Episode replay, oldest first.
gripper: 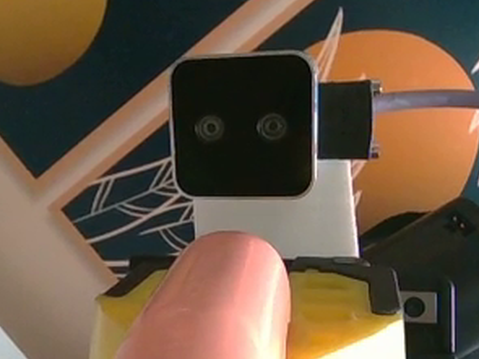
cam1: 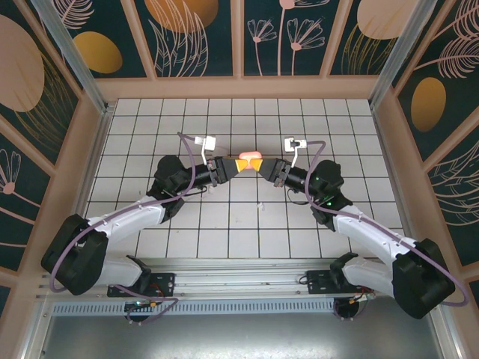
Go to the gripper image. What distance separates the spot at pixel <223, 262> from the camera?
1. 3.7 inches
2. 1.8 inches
1.
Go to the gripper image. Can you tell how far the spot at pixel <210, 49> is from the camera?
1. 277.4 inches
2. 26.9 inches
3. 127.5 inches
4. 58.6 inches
2.
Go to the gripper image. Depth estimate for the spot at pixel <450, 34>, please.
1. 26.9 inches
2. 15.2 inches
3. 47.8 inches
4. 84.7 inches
1.
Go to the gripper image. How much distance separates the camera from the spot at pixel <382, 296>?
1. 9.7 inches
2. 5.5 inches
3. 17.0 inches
2.
